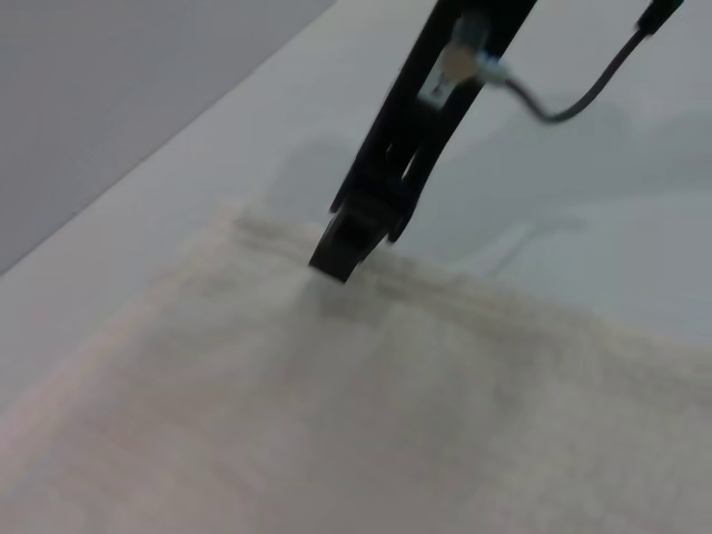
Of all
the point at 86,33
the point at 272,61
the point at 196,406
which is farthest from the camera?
the point at 272,61

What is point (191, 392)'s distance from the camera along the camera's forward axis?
29.1 cm

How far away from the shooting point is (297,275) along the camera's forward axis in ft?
1.083

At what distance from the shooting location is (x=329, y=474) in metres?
0.250

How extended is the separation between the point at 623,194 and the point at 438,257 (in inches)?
3.67

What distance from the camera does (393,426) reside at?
259 millimetres

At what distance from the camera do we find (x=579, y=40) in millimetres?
438

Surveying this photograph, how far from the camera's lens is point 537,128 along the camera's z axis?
378 millimetres

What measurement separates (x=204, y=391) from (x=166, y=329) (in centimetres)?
4.7

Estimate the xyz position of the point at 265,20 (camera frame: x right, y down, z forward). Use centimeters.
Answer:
(-6.0, -17.9, 48.9)

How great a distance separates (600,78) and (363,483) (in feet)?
0.896

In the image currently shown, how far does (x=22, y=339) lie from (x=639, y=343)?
28.5cm

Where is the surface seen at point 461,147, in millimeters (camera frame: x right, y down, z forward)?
(63, -69, 380)

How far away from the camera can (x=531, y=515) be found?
8.80 inches

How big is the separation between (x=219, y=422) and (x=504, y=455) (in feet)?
0.373

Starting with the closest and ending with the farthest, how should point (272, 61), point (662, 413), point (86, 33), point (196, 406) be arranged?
point (662, 413) → point (196, 406) → point (86, 33) → point (272, 61)

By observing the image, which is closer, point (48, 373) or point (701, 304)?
point (701, 304)

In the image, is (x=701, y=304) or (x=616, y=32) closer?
(x=701, y=304)

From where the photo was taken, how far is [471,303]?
11.63 inches

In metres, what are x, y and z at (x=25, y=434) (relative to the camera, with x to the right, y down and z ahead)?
(-0.139, 0.071, 0.295)

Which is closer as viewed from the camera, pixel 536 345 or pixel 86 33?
pixel 536 345

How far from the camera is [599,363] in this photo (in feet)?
0.855
